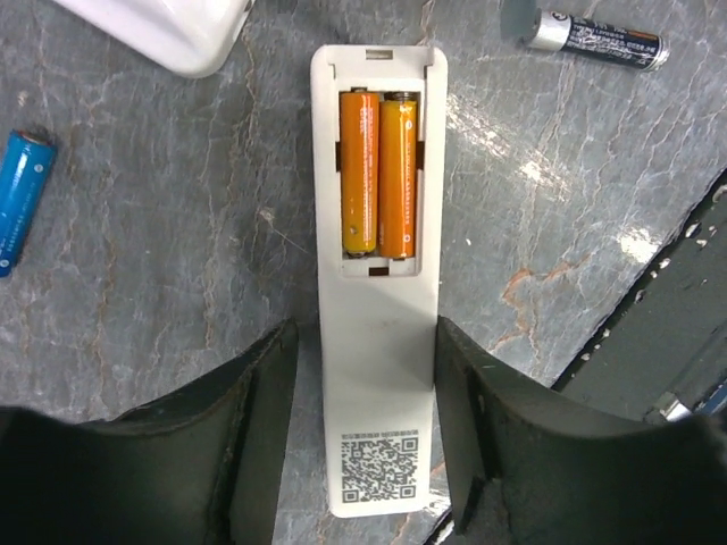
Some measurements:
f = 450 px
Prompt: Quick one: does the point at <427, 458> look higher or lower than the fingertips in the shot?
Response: lower

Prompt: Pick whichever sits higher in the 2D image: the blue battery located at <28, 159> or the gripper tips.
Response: the blue battery located at <28, 159>

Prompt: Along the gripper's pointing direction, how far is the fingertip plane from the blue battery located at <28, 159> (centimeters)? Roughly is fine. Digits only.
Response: 2

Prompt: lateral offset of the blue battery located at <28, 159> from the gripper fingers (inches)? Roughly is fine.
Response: 4 to the left

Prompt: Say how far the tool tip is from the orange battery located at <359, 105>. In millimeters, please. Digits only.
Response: 72

